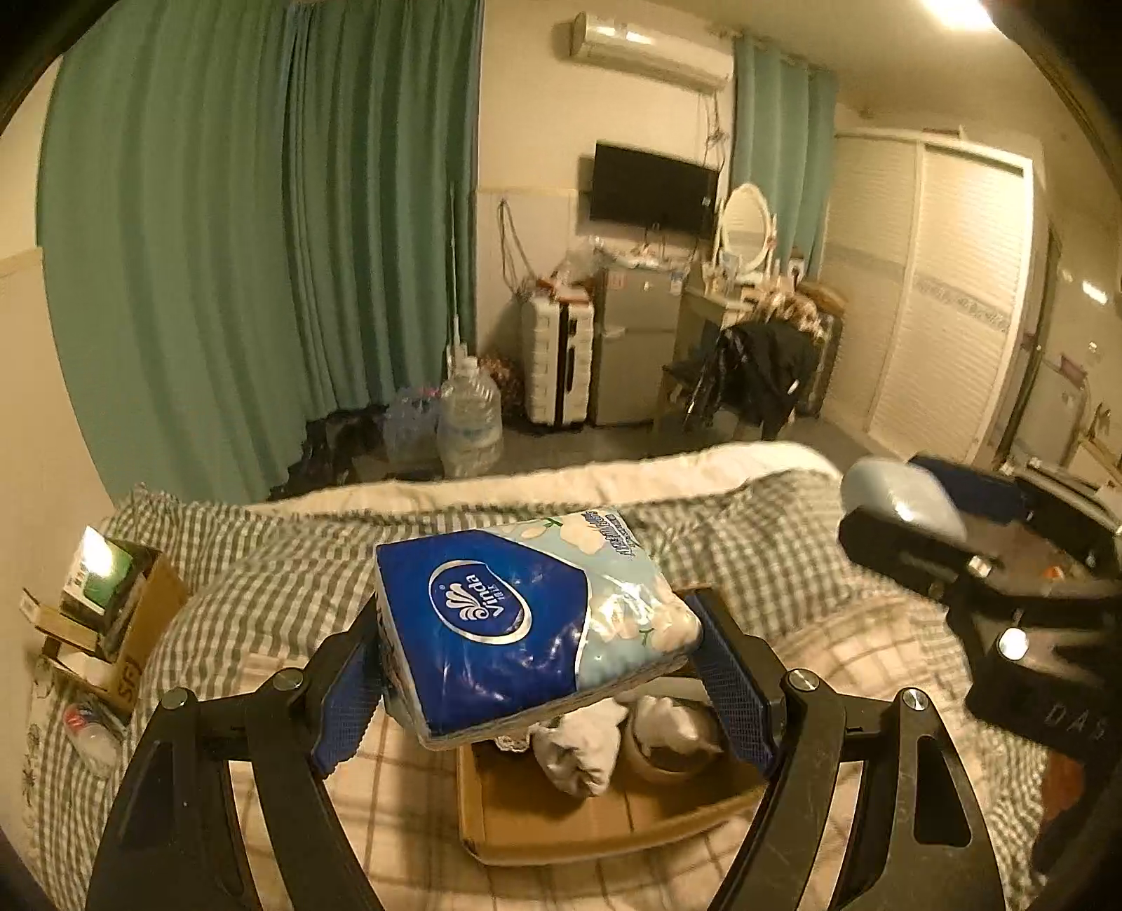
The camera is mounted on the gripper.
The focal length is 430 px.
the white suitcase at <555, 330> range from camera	176 centimetres
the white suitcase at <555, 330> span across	31 centimetres
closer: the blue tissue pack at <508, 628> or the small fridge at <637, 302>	the blue tissue pack
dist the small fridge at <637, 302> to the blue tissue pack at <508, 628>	196 centimetres
